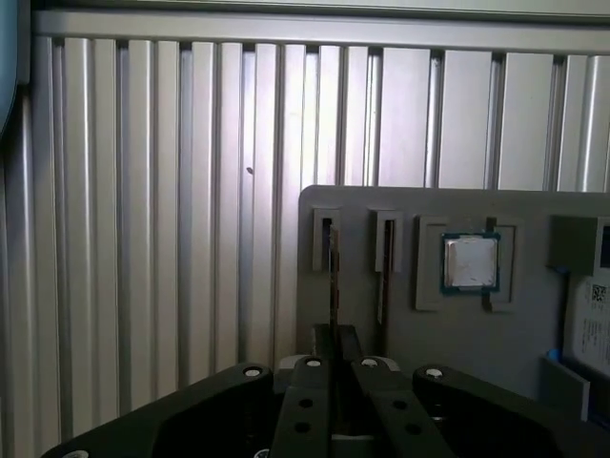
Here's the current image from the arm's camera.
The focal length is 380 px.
| the processor chip at [471, 262] camera range (cm) | 22 |
| closest to lens, pixel [559, 413] or the grey holder tray at [449, 353] | pixel [559, 413] |
| pixel [296, 228] distance from lens (cm) | 24 |
| viewer distance to pixel [593, 67] (cm) | 24 |
| viewer distance to pixel [92, 22] (cm) | 23 |
